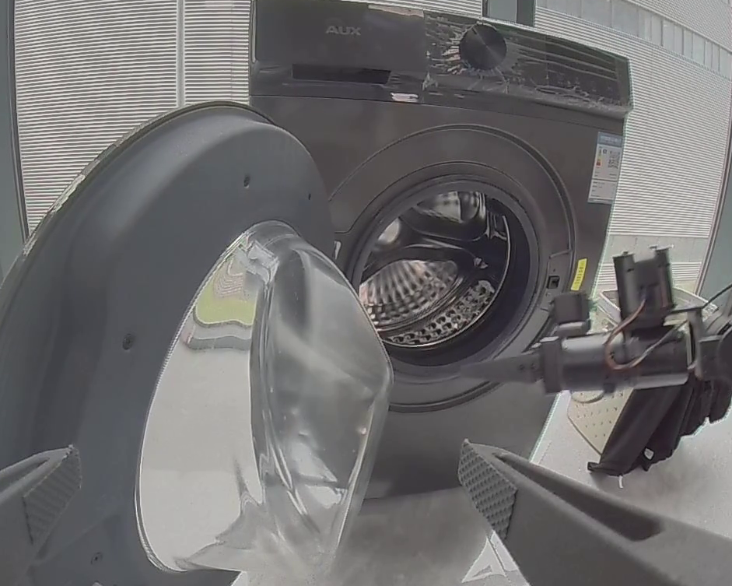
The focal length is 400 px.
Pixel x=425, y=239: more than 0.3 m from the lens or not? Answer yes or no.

yes

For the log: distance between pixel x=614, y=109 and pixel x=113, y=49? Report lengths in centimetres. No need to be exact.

roughly 113 cm

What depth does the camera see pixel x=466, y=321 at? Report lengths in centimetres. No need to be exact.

roughly 73 cm

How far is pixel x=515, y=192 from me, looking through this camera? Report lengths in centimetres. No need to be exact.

roughly 57 cm

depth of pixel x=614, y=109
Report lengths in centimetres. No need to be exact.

roughly 55 cm

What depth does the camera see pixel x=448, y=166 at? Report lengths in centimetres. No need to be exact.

roughly 52 cm

